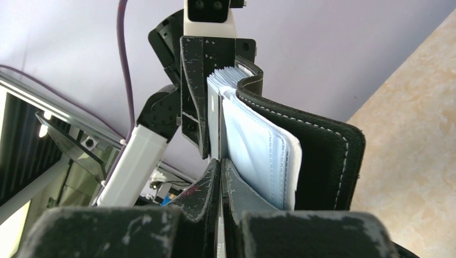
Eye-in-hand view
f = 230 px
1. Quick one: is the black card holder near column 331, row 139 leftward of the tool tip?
no
